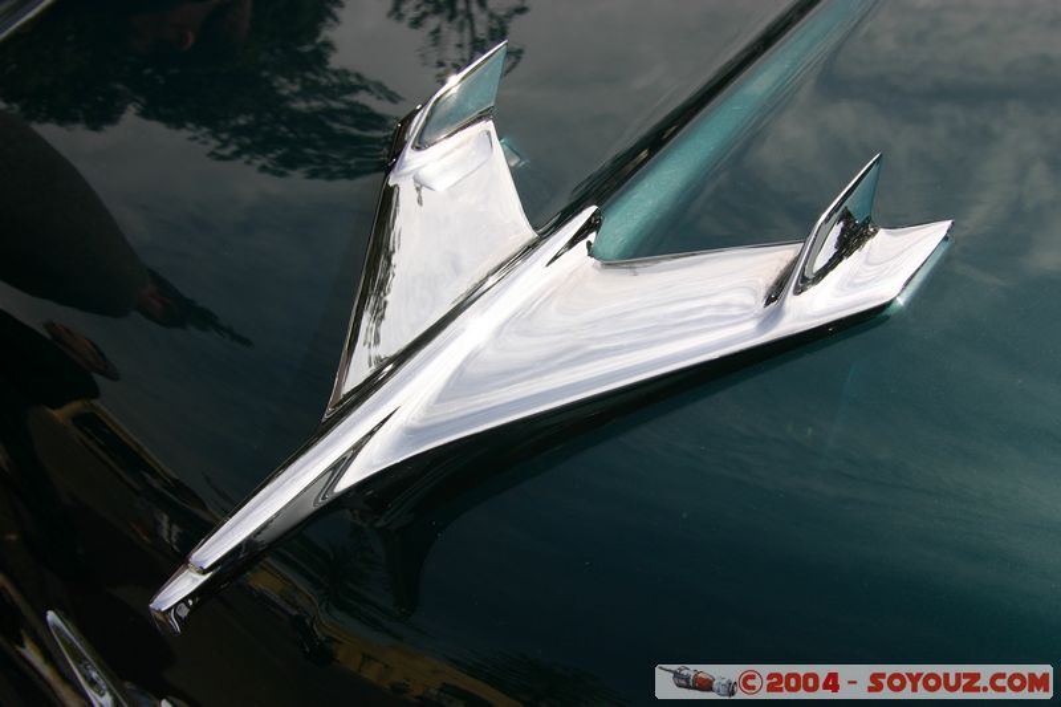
depth of the chrome hood ornament at <529, 316>
Answer in centimetres. Tell me briefly. The camera is 65.8 cm from the chrome hood ornament at <529, 316>.
From the image, estimate how long the chrome hood ornament at <529, 316> really is. Answer in centimetres. Tell me briefly. 36.0 cm or so.
